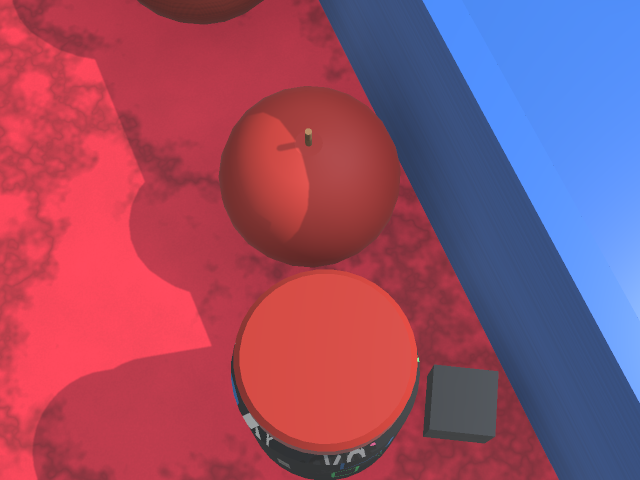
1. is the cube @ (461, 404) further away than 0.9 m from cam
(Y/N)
N
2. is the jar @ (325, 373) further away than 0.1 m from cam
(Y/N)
Y
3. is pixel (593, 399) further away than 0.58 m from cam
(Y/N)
N
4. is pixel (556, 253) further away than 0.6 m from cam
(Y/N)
N
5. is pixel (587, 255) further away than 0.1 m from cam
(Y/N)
Y
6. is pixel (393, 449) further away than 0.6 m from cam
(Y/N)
N
